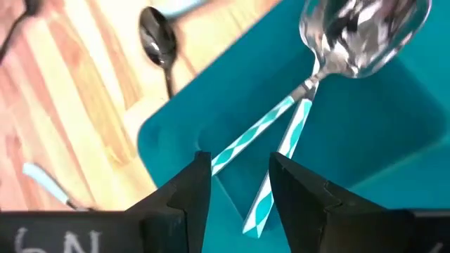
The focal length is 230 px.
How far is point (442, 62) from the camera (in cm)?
14.1
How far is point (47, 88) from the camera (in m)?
0.297
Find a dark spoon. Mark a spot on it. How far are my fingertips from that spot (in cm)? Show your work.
Where the fingertips would meet: at (245, 165), depth ≈ 10.9 cm
Dark spoon: at (158, 39), depth ≈ 20.6 cm
Forward = object depth - fingertip depth = 20.6 - 10.9 = 9.7 cm
Right of the fingertips ≈ -6.9 cm
Down from the fingertips ≈ -9.6 cm
Total distance = √(forward² + right² + down²) = √(9.7² + (-6.9)² + (-9.6)²) = 15.3 cm
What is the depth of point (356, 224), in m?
0.049
